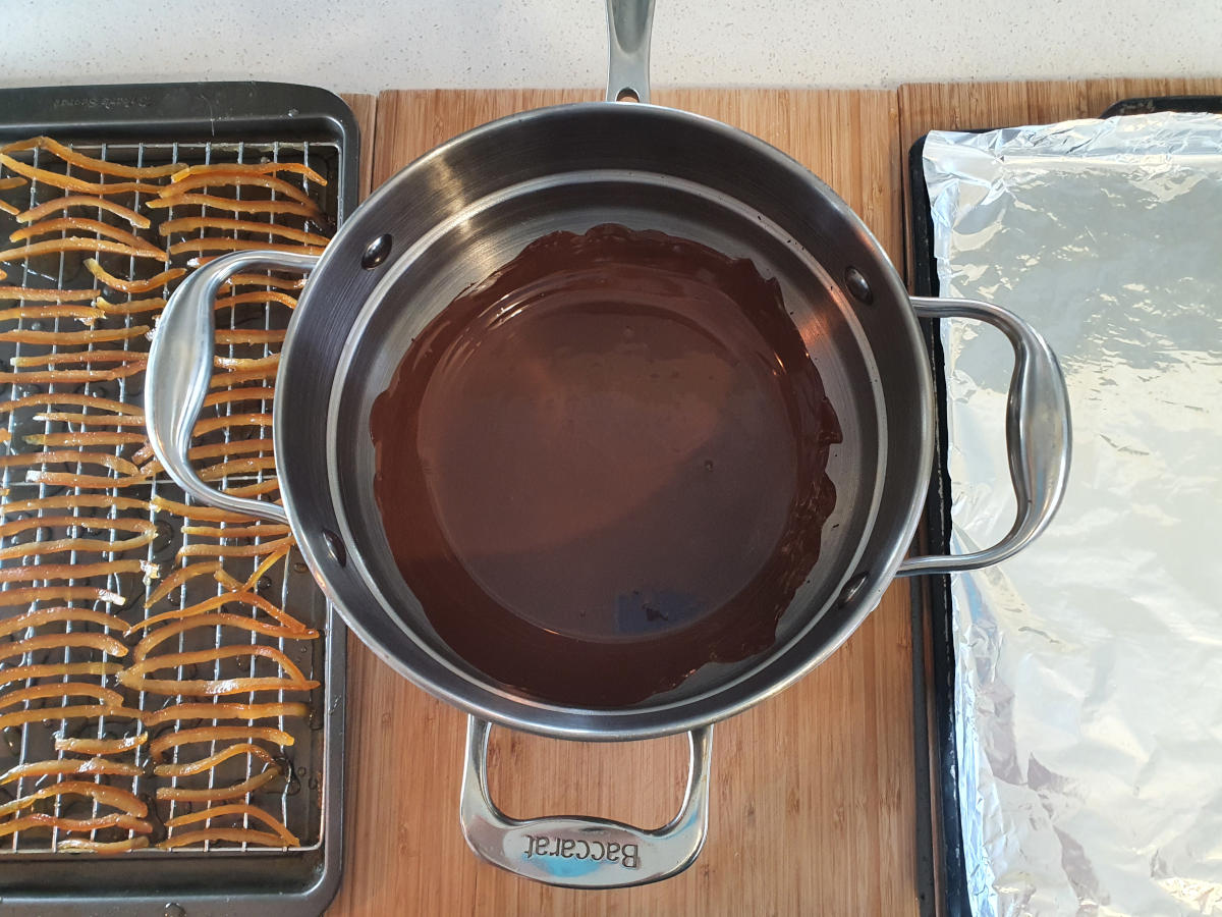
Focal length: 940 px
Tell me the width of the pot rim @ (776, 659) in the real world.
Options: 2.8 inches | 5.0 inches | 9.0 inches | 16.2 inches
9.0 inches
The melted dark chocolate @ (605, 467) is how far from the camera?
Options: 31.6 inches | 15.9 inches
15.9 inches
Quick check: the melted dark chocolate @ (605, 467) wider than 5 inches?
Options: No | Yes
Yes
